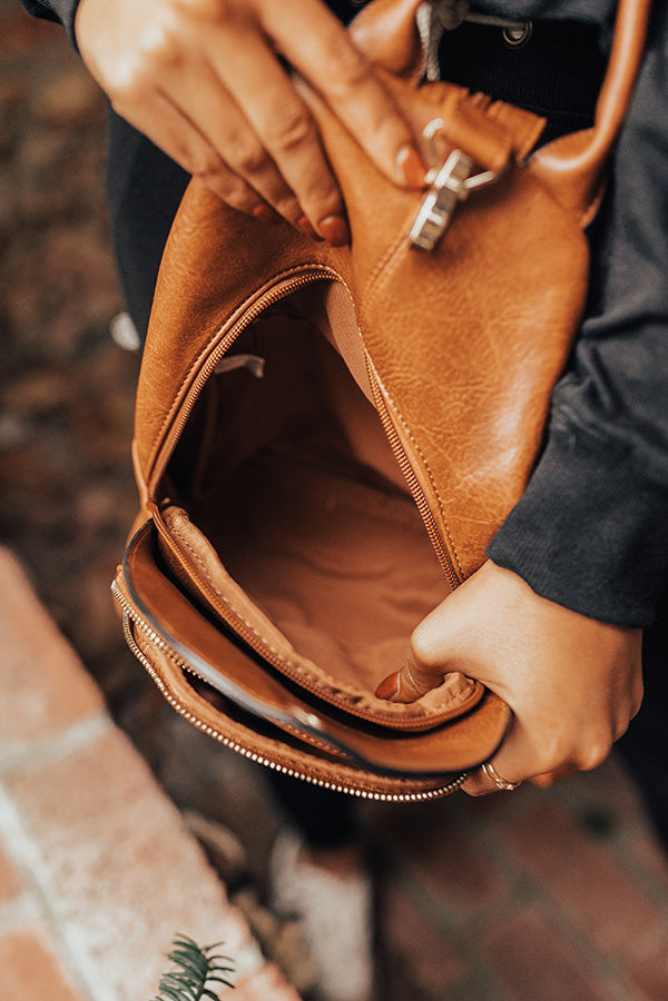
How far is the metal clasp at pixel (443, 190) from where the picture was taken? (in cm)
37.8cm
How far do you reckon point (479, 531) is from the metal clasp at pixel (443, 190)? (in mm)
136mm
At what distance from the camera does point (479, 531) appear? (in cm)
42.9cm
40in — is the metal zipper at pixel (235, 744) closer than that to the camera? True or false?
true
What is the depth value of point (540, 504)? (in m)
0.404m
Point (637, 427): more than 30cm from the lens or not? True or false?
true
